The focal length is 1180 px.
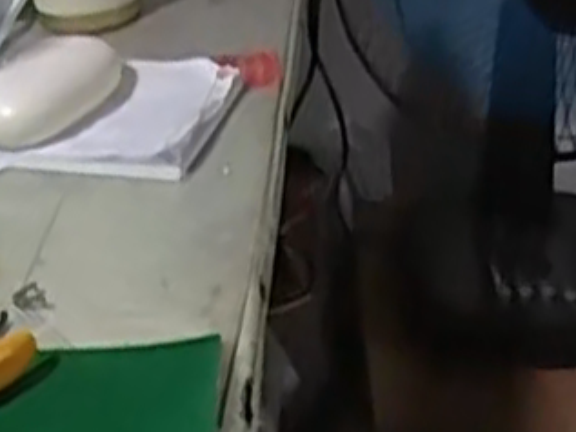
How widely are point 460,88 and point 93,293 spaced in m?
0.62

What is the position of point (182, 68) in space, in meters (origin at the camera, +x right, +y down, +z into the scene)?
(-0.056, -0.079, 0.629)

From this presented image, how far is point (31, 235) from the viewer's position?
0.51 meters

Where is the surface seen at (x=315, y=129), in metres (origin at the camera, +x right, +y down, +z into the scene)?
(0.029, -0.094, 1.288)

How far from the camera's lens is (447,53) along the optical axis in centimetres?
100.0

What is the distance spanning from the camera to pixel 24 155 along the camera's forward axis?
58.4 centimetres

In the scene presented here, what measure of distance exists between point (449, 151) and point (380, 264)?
11.4cm

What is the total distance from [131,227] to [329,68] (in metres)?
0.67

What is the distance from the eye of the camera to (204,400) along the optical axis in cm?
40.2

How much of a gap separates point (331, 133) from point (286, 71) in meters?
0.61

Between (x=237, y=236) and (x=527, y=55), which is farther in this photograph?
(x=527, y=55)

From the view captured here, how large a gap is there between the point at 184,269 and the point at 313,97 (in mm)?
759

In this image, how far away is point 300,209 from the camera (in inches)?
41.31

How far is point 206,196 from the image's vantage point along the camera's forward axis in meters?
0.55

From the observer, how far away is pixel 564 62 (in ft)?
3.16

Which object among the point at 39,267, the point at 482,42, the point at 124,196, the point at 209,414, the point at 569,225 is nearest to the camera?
the point at 209,414

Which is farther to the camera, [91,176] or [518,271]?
[518,271]

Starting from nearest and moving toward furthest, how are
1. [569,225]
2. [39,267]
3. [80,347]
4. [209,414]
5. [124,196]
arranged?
[209,414] < [80,347] < [39,267] < [124,196] < [569,225]

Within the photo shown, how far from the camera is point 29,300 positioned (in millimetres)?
467

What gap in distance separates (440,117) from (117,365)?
59.1 centimetres

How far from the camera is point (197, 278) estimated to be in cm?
48.2

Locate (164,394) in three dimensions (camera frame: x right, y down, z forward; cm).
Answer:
(-4.3, 6.2, 40.9)
